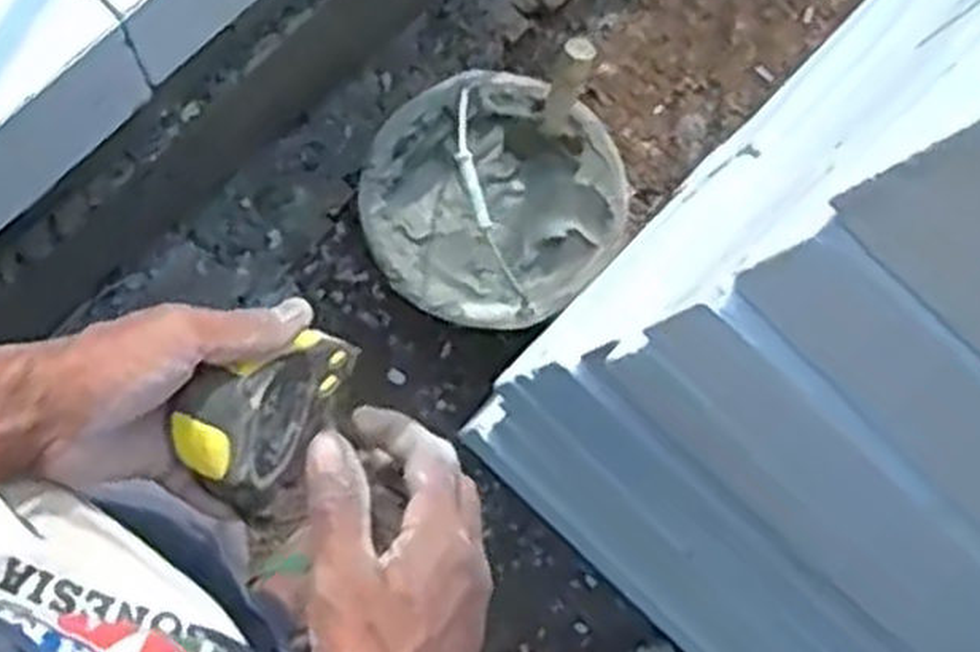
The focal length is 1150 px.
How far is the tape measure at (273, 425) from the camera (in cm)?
58.4
